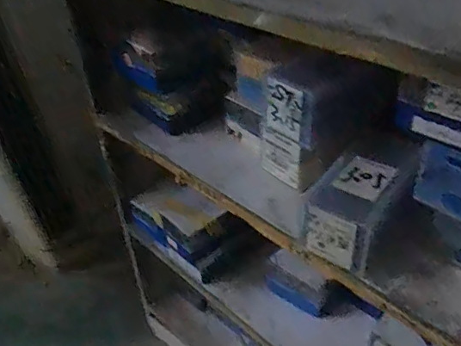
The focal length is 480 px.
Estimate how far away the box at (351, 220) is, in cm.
39.5
